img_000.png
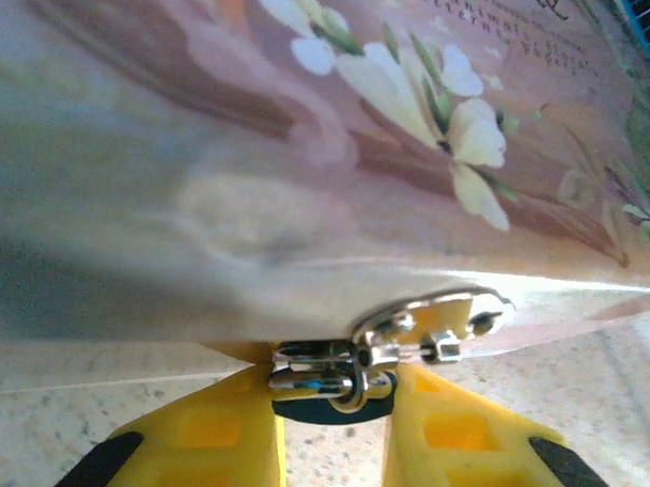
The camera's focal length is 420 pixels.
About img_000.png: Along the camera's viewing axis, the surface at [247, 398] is 0.07 m out.
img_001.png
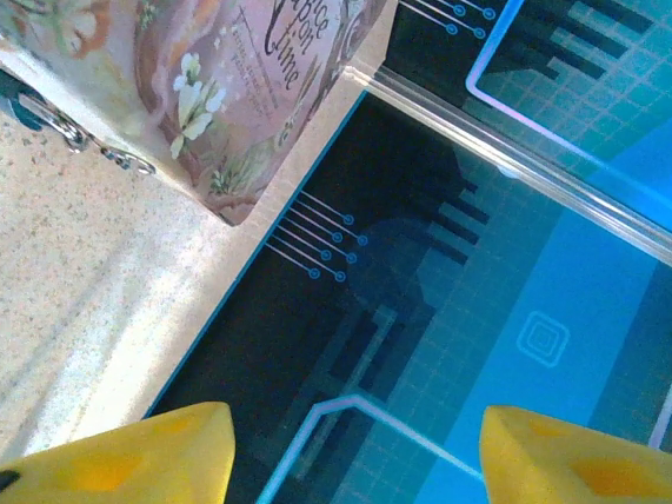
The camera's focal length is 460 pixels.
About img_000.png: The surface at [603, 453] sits 0.23 m from the camera.
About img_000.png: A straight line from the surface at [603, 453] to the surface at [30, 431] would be 0.27 m long.
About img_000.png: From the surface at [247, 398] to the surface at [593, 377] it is 0.25 m.
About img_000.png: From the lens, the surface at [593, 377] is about 0.24 m away.
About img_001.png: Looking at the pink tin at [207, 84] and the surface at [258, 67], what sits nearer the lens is the pink tin at [207, 84].
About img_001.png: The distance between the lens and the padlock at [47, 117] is 0.15 m.
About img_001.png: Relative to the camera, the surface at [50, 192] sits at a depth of 0.24 m.
